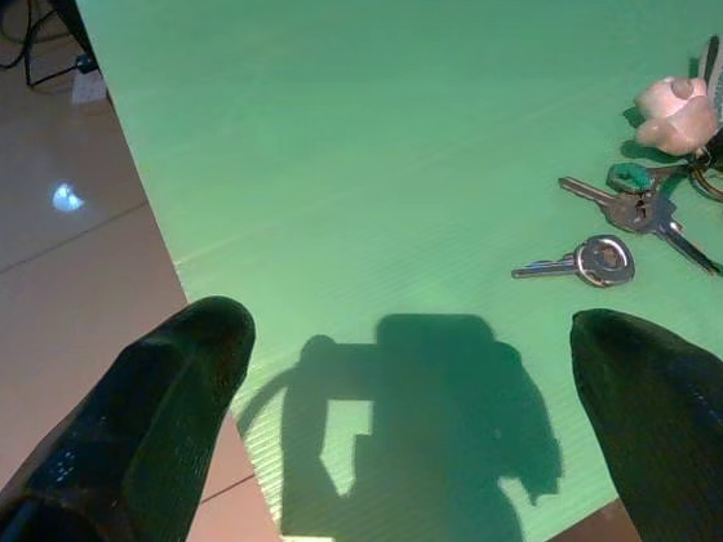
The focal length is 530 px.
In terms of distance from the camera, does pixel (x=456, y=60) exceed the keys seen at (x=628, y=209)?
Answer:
yes
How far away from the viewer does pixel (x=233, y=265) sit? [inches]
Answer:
9.5 in
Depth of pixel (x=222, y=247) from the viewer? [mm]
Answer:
246 mm
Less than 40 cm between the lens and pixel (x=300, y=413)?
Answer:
yes
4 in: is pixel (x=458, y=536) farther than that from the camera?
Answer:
yes
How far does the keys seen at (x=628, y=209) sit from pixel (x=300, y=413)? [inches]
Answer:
6.7 in
